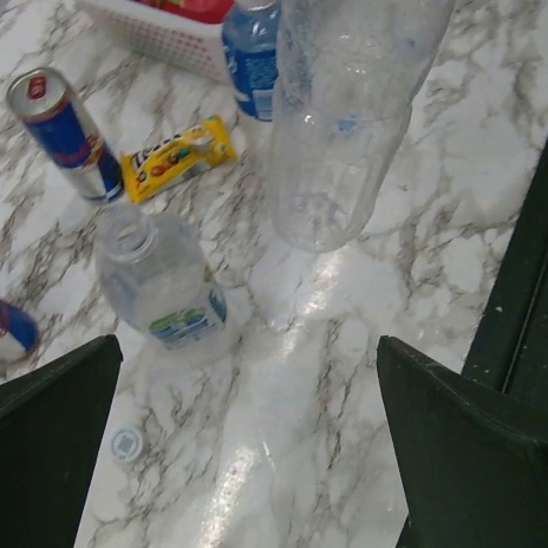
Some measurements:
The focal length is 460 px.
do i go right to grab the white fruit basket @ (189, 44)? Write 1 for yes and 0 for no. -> 0
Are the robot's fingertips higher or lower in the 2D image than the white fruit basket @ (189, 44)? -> lower
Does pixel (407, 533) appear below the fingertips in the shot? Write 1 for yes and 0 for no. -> 1
